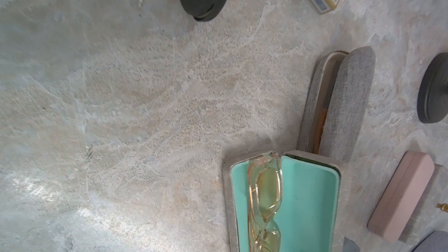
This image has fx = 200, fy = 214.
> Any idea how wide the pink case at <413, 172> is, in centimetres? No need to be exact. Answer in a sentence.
The pink case at <413, 172> measures 7 cm across.
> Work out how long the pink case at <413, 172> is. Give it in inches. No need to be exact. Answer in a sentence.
The longest side of the pink case at <413, 172> is approximately 6 in.
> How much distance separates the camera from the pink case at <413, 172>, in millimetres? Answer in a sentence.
Relative to the camera, the pink case at <413, 172> sits at a depth of 363 mm.
